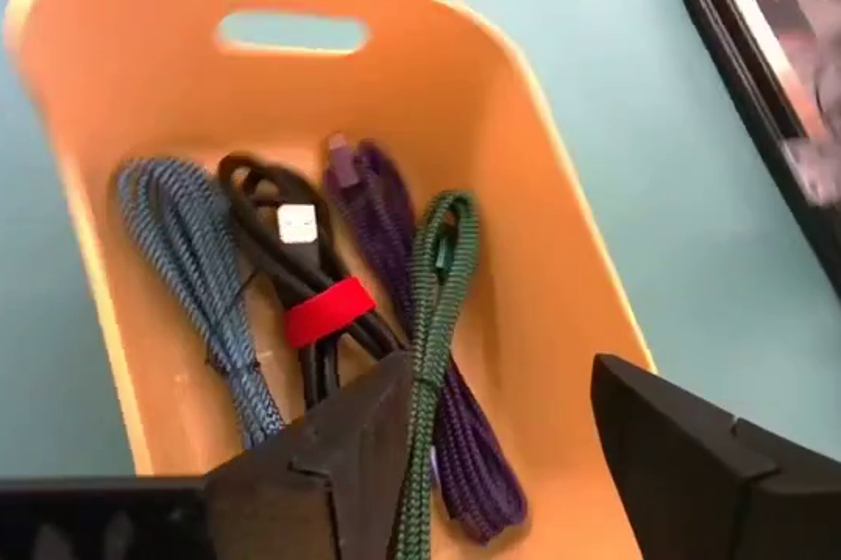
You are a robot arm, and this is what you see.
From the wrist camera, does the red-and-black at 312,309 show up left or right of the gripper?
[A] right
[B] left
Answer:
B
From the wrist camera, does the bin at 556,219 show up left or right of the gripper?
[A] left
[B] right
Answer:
B
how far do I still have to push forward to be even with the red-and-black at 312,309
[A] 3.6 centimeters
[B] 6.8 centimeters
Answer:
B
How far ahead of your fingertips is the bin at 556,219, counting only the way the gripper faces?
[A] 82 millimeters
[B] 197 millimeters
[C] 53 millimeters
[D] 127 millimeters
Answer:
A
